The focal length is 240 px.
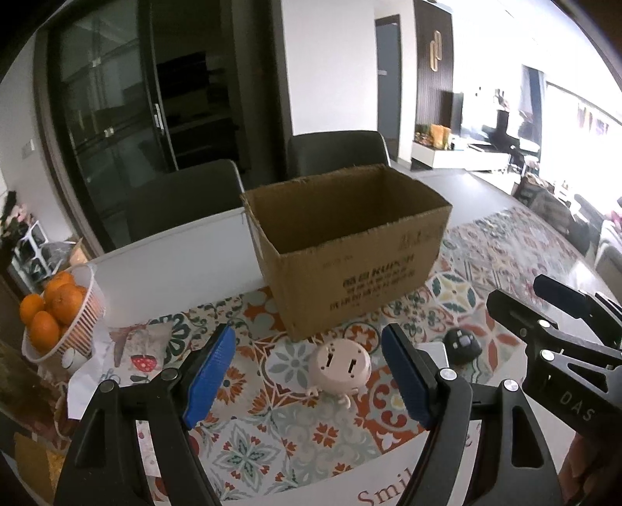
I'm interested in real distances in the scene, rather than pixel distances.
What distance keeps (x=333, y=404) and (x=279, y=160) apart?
1.537 metres

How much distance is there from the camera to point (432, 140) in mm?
2177

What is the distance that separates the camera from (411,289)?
344 mm

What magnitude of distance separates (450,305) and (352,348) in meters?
0.186

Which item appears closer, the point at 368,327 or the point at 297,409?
the point at 297,409

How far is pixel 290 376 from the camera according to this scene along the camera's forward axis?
26.7cm

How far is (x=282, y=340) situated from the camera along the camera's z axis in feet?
1.000

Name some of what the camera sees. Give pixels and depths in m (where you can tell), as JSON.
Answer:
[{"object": "bench", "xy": [175, 269], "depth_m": 0.427}, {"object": "white ribbed plastic basket", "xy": [84, 319]}]

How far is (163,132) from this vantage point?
1.028 meters

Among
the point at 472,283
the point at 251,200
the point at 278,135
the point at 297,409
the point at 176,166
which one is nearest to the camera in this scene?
the point at 297,409

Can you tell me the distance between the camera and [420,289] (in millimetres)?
352

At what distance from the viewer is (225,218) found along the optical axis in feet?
1.814

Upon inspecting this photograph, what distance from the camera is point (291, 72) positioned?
3.286 ft

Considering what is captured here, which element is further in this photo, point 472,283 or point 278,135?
point 278,135

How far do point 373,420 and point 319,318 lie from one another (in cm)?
13.9

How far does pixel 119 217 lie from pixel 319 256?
1.684 m

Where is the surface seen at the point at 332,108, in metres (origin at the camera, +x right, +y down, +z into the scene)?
(0.147, -0.944, 1.224)

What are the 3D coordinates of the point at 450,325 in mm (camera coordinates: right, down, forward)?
(206, 89, 296)
